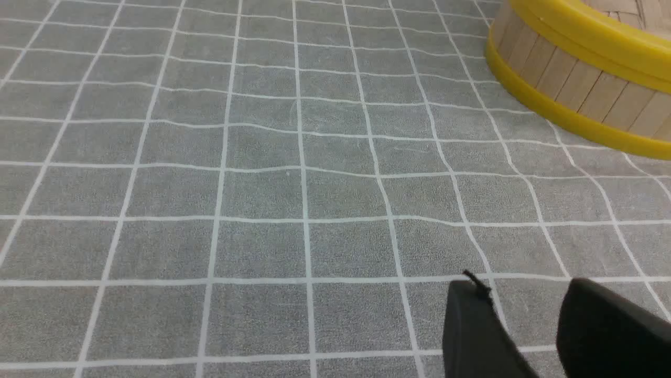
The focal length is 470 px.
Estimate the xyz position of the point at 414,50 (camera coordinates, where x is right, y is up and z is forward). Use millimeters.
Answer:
(67, 127, 416)

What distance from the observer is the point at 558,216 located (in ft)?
0.966

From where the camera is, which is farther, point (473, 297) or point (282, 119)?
point (282, 119)

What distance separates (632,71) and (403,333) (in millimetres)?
240

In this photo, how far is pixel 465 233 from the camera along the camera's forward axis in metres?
0.273

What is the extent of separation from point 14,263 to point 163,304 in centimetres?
7.2

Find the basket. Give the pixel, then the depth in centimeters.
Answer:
(571, 83), 34.6 centimeters

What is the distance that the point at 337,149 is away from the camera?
308 mm

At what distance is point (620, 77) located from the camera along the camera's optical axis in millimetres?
323

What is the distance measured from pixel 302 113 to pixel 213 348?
177 mm

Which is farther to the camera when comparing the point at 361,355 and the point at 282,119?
the point at 282,119

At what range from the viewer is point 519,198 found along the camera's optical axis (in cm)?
30.1

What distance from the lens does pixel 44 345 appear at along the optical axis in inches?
7.69

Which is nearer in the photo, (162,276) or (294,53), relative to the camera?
(162,276)

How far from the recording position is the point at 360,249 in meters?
0.254

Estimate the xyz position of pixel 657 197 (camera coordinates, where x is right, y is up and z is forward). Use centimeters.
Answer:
(21.5, -0.2, 32.0)

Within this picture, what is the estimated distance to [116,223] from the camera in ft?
0.795
